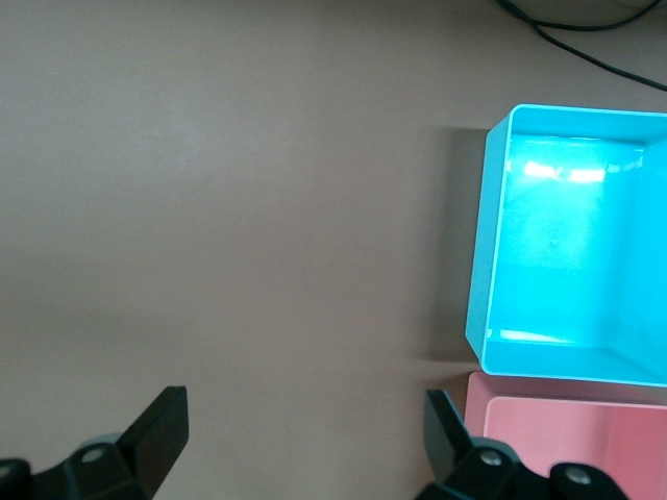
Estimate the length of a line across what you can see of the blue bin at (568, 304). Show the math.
Physical size ≈ 31.7 cm
Edges: (564, 378), (583, 108)
Size in the image = √((583 - 564)² + (378 - 108)²) = 271 px
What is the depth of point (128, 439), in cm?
11.5
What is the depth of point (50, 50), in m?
0.547
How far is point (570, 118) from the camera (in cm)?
47.3
